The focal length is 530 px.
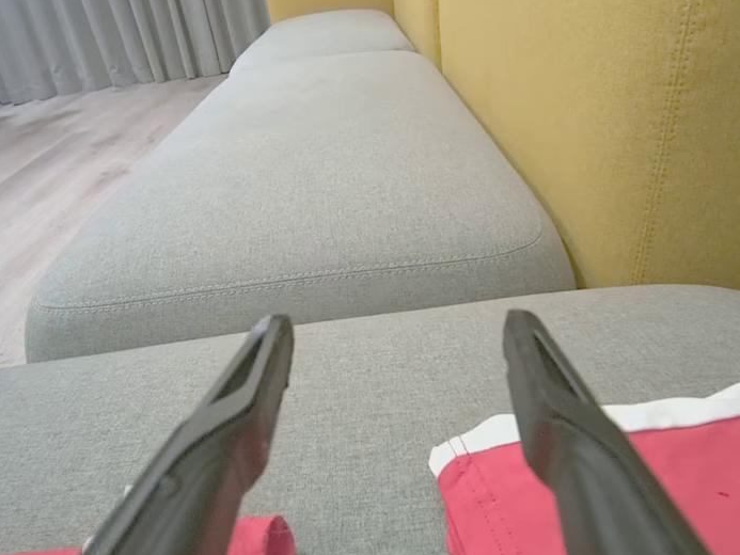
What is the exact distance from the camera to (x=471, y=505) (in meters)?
0.19

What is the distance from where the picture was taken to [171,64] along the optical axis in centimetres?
334.7

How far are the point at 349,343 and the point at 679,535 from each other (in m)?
0.29

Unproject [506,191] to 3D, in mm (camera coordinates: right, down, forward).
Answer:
(149, -94, 568)

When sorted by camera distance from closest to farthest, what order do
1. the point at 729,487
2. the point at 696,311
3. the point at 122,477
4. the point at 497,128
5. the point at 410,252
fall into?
the point at 729,487 < the point at 122,477 < the point at 696,311 < the point at 410,252 < the point at 497,128

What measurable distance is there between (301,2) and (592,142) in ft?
7.62

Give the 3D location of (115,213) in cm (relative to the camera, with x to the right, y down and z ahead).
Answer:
(-29.0, -7.3, 61.2)

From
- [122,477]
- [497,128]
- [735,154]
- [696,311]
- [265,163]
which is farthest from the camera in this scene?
[497,128]

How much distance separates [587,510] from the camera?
0.224 ft

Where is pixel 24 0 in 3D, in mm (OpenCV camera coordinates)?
(-2033, -1631, 3128)

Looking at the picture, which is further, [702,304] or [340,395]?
[702,304]

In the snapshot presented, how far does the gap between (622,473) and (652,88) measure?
41.7 centimetres

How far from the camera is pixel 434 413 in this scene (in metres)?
0.27

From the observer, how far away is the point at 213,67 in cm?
335.6

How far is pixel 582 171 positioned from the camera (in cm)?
50.8

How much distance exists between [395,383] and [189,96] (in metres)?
2.96

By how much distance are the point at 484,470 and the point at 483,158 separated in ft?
1.68

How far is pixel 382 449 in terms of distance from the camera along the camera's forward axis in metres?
0.25

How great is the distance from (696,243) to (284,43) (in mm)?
1579

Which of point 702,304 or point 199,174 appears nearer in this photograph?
point 702,304

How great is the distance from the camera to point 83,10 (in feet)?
10.43

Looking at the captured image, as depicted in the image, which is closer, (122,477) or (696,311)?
(122,477)

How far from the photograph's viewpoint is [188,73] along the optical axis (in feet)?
11.04
